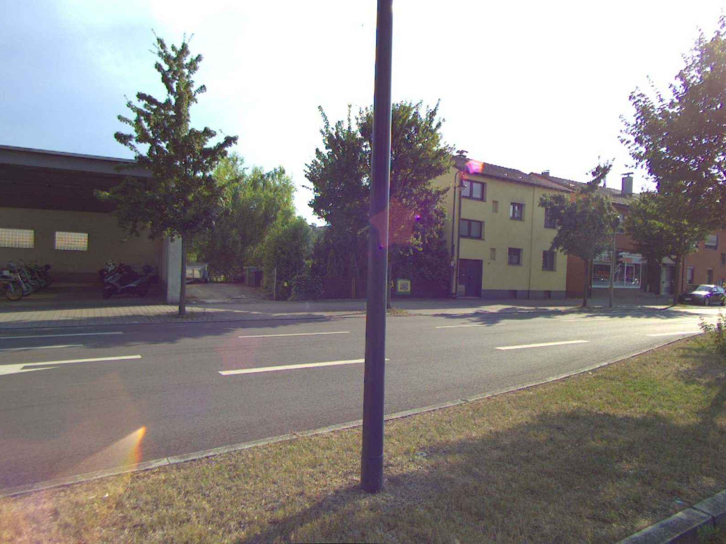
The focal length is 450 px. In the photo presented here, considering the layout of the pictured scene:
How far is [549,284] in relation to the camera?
1217 inches

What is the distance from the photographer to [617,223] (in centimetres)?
3151

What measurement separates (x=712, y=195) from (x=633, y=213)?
2758 cm

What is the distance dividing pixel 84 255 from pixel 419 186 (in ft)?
86.1

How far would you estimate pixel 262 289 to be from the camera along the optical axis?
75.3 feet

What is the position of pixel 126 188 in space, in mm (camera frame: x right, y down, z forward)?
(-7112, -2424, 13089)

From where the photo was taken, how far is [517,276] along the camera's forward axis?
95.5ft

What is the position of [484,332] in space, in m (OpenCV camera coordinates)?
(3.13, 1.51, 11.74)

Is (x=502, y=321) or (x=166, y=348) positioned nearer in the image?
(x=166, y=348)

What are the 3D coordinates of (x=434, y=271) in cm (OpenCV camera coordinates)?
(399, -2, 2520)

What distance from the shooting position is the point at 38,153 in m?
14.6

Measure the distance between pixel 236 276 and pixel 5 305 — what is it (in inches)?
580

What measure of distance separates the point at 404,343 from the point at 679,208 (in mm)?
5183

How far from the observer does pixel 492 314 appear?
17.2 meters

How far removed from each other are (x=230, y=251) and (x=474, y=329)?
20312mm

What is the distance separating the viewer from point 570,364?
7.62 m

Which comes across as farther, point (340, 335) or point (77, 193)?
point (77, 193)

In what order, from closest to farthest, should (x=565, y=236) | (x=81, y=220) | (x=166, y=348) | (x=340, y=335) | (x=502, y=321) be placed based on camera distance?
(x=166, y=348), (x=340, y=335), (x=502, y=321), (x=565, y=236), (x=81, y=220)

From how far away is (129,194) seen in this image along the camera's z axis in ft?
42.9

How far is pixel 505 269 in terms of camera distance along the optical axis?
28.4 m

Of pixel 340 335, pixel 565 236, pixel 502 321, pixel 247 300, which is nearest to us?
pixel 340 335

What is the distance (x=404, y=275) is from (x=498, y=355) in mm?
15688
